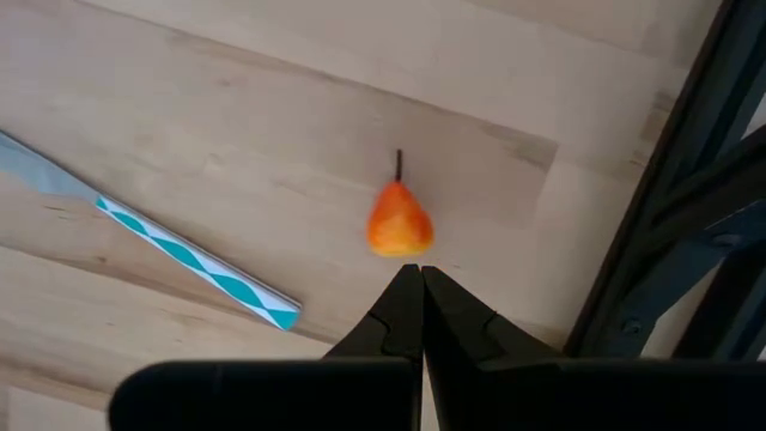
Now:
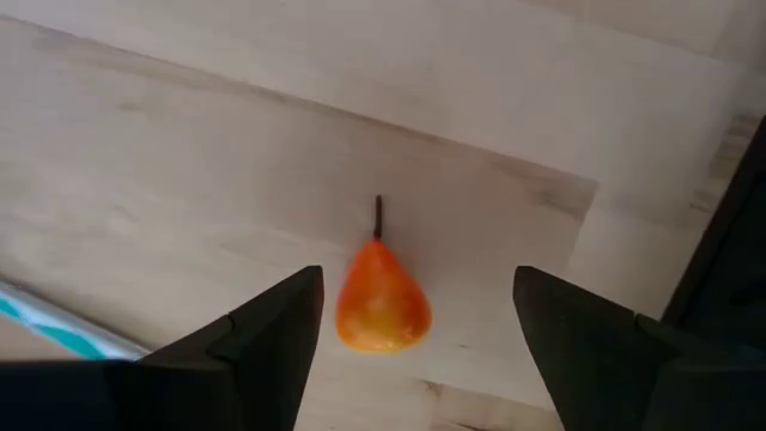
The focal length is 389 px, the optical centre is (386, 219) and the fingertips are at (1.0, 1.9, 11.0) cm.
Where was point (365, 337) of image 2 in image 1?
[387, 243]
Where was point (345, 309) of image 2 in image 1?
[373, 226]
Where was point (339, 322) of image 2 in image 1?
[369, 234]
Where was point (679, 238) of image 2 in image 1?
[621, 186]
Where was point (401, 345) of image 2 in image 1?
[412, 249]
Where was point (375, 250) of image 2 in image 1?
[395, 188]
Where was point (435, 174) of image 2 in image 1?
[440, 134]
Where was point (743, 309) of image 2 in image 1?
[657, 230]
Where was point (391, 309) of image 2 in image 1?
[406, 225]
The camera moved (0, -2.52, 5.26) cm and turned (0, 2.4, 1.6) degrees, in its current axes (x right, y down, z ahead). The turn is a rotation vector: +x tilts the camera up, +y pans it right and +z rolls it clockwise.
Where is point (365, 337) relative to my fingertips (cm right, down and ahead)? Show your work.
Match in image 1: (387, 243)
Lens distortion: small
With the camera's turn undone = (387, 243) rotated by (0, -2.4, -1.6) degrees = (371, 243)
Parallax in y = 243 − 337 = -94 px
Pixels from centre = 243 − 219 = 24 px
Depth = (focal length × move down − pixels from centre × move ahead) ÷ parallax = (389 × (-2.52) − 24 × 5.26) ÷ (-94) = (-980.28 − 126.24) ÷ (-94) = -1106.52 ÷ (-94) = 11.8 cm
Right of the camera = (x − centre x) × depth ÷ focal length = (365 − 386) × 11.8 ÷ 389 = -0.6 cm
Down from the camera = (y − centre y) × depth ÷ focal length = (337 − 219) × 11.8 ÷ 389 = 3.6 cm
Offset = (right, down, depth) − fingertips = (-0.6, 3.6, 11.8) − (1.0, 1.9, 11.0) = (-1.6, 1.7, 0.8) cm
Would closing now pinch that exact spot? no
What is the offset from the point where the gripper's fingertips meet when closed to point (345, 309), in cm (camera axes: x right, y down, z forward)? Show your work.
Match in image 1: (373, 226)
Lens distortion: small
With the camera's turn undone = (373, 226) rotated by (0, -2.4, -1.6) degrees = (357, 227)
Parallax in y = 227 − 309 = -82 px
Pixels from centre = 227 − 219 = 8 px
Depth = (focal length × move down − pixels from centre × move ahead) ÷ parallax = (389 × (-2.52) − 8 × 5.26) ÷ (-82) = (-980.28 − 42.08) ÷ (-82) = -1022.36 ÷ (-82) = 12.5 cm
Right of the camera = (x − centre x) × depth ÷ focal length = (345 − 386) × 12.5 ÷ 389 = -1.3 cm
Down from the camera = (y − centre y) × depth ÷ focal length = (309 − 219) × 12.5 ÷ 389 = 2.9 cm
Offset = (right, down, depth) − fingertips = (-1.3, 2.9, 12.5) − (1.0, 1.9, 11.0) = (-2.3, 1.0, 1.5) cm
Would closing now pinch that exact spot? maybe
